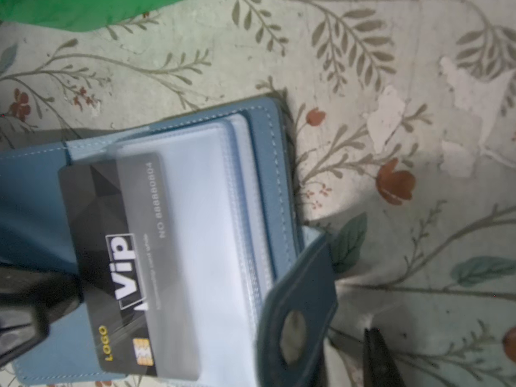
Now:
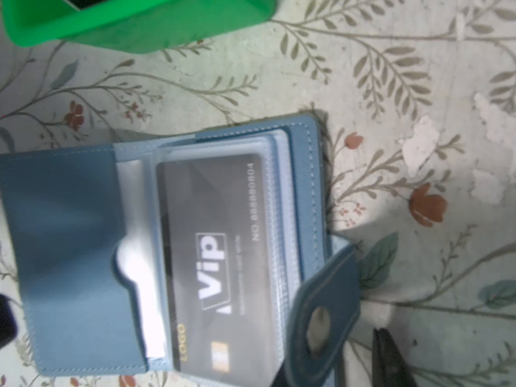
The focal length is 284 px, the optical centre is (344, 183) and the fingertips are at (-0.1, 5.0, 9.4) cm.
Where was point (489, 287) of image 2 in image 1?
[461, 264]
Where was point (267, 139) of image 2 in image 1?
[224, 125]
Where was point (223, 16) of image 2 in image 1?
out of view
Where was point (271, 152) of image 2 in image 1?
[229, 139]
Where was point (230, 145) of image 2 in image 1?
[186, 134]
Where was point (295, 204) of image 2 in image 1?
[260, 194]
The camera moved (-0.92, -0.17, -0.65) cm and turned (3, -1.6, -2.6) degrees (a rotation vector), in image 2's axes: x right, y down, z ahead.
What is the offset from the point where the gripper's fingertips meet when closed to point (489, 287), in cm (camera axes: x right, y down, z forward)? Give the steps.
In image 1: (461, 264)
Lens distortion: small
With the camera's turn undone = (461, 264) rotated by (-3, 1.6, 2.6) degrees = (468, 287)
Disparity in x = 468 - 489 = -21 px
Pixels from centre = 468 - 344 = 124 px
Depth = (focal length * move right - pixels from centre * move ahead) / disparity = (284 * (-0.92) - 124 * (-0.65)) / (-21) = (-261.28 - (-80.6)) / (-21) = -180.68 / (-21) = 8.6 cm
Right of the camera = (x - centre x) * depth / focal length = (489 - 344) * 8.6 / 284 = 4.4 cm
Down from the camera = (y - centre y) * depth / focal length = (287 - 183) * 8.6 / 284 = 3.1 cm
Offset = (right, down, depth) - fingertips = (4.4, 3.1, 8.6) - (-0.1, 5.0, 9.4) = (4.5, -1.9, -0.8) cm
If I closed now, would that point be between the fingertips? no
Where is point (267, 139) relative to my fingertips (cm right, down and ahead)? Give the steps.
In image 1: (224, 125)
Lens distortion: small
With the camera's turn undone = (224, 125) rotated by (-3, 1.6, 2.6) degrees = (237, 136)
Disparity in x = 237 - 267 = -30 px
Pixels from centre = 237 - 344 = -107 px
Depth = (focal length * move right - pixels from centre * move ahead) / disparity = (284 * (-0.92) - (-107) * (-0.65)) / (-30) = (-261.28 - 69.55) / (-30) = -330.83 / (-30) = 11.0 cm
Right of the camera = (x - centre x) * depth / focal length = (267 - 344) * 11.0 / 284 = -3.0 cm
Down from the camera = (y - centre y) * depth / focal length = (139 - 183) * 11.0 / 284 = -1.7 cm
Offset = (right, down, depth) - fingertips = (-3.0, -1.7, 11.0) - (-0.1, 5.0, 9.4) = (-2.9, -6.7, 1.6) cm
If I closed now, would that point be between the fingertips? no
